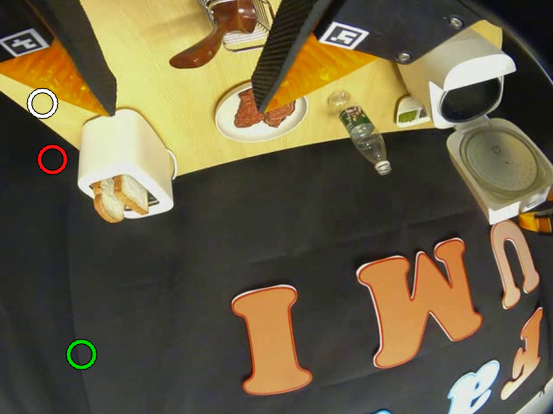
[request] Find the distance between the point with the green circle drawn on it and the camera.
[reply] 55.9 centimeters
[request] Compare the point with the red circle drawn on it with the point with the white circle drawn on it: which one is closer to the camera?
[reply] the point with the white circle drawn on it
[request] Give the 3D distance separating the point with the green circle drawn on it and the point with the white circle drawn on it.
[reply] 75.4 centimeters
